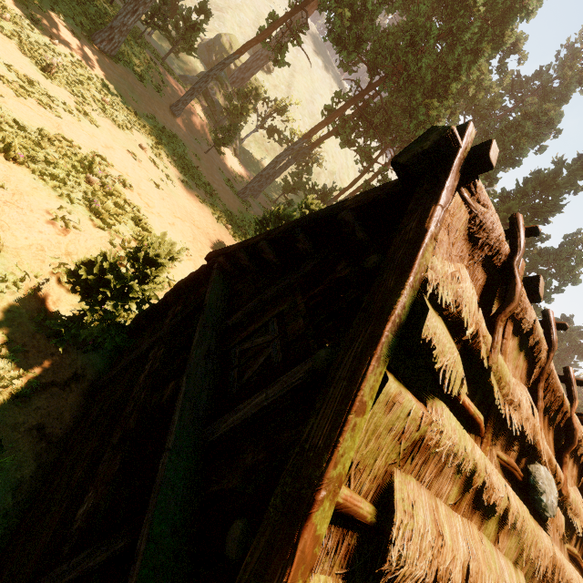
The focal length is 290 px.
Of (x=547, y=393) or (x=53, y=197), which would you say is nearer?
(x=547, y=393)

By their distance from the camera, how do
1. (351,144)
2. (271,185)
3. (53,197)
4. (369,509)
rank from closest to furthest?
(369,509) < (53,197) < (351,144) < (271,185)

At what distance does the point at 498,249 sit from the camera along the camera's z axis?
3.22 metres

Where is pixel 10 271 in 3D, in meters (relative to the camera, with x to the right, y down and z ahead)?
(-5.95, -0.43, 6.18)

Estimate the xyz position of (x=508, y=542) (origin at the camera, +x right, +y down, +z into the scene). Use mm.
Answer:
(2218, 2563, 2977)

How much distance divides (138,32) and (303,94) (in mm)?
41609

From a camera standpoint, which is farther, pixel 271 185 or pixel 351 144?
pixel 271 185

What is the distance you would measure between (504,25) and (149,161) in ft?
87.2

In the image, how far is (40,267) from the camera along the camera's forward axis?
6.77 m

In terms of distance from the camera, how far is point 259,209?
98.5 ft

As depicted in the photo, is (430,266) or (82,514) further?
(82,514)

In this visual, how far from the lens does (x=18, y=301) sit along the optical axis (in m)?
6.17

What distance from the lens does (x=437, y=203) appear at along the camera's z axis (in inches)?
104

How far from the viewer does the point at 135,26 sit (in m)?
25.7

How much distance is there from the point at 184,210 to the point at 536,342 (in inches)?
621

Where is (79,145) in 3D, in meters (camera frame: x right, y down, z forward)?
(-7.69, -5.31, 10.58)

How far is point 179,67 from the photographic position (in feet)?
120

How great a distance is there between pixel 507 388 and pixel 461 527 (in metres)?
1.56

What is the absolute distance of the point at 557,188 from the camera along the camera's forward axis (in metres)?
36.2

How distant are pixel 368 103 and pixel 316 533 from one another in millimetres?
33315

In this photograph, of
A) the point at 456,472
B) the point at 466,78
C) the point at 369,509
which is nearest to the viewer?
the point at 369,509

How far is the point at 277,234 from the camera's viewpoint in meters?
5.23

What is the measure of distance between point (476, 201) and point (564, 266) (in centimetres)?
5222
